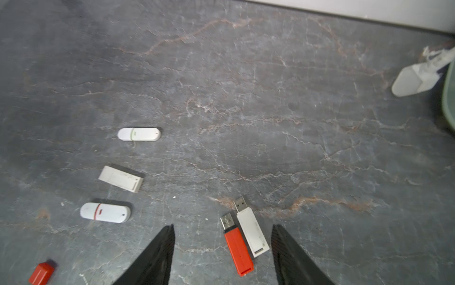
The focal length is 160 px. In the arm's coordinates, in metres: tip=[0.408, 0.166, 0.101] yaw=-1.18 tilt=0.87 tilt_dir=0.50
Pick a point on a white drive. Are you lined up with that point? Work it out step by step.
White drive: pixel (252, 233)
Spot straight below the gripper: (233, 224)
Gap right in the image ≈ 0.020 m
Gap up in the image ≈ -0.007 m
Image right, in the arm's axes = (cos(yaw), sin(yaw)) = (cos(-1.18), sin(-1.18)) = (0.381, -0.925)
Image up, in the arm's axes = (-sin(yaw), cos(yaw)) = (0.925, 0.381)
Move = gap right × image right + gap up × image up = 0.020 × (0.381, -0.925) + (-0.007) × (0.925, 0.381) = (0.001, -0.021) m
Goal = tip + move = (0.408, 0.166) + (0.001, -0.021) = (0.409, 0.145) m
Distance to move = √(0.001² + (-0.021)²) = 0.021 m
Lined up (within 0.02 m)? 0.021 ≥ 0.02, so no
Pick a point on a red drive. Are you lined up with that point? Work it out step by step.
Red drive: pixel (238, 251)
Spot straight below the gripper: (233, 224)
Gap right in the image ≈ 0.005 m
Gap up in the image ≈ -0.023 m
Image right, in the arm's axes = (cos(yaw), sin(yaw)) = (cos(-1.18), sin(-1.18)) = (0.381, -0.925)
Image up, in the arm's axes = (-sin(yaw), cos(yaw)) = (0.925, 0.381)
Move = gap right × image right + gap up × image up = 0.005 × (0.381, -0.925) + (-0.023) × (0.925, 0.381) = (-0.019, -0.013) m
Goal = tip + move = (0.408, 0.166) + (-0.019, -0.013) = (0.389, 0.153) m
Distance to move = √((-0.019)² + (-0.013)²) = 0.023 m
Lined up (within 0.02 m)? 0.023 ≥ 0.02, so no
